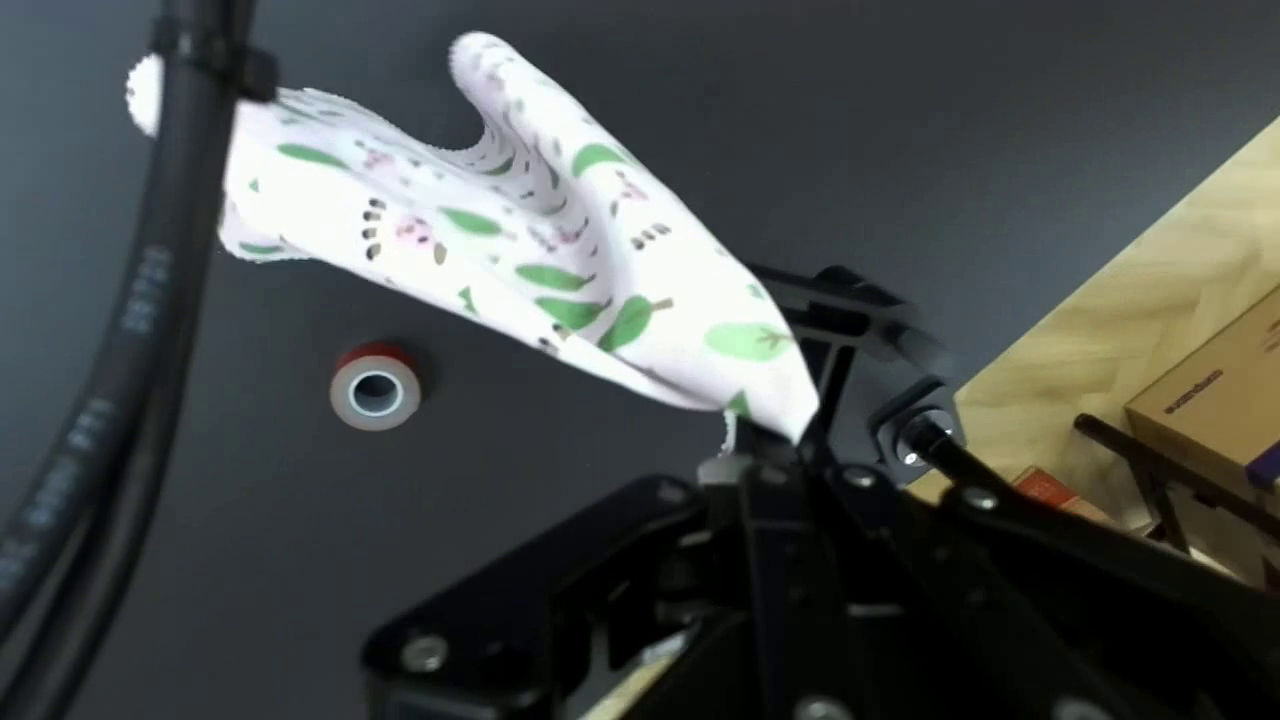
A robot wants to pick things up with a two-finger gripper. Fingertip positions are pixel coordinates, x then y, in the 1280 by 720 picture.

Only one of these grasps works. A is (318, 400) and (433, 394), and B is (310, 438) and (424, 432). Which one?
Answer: A

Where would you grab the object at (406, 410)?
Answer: [[314, 386], [435, 384]]

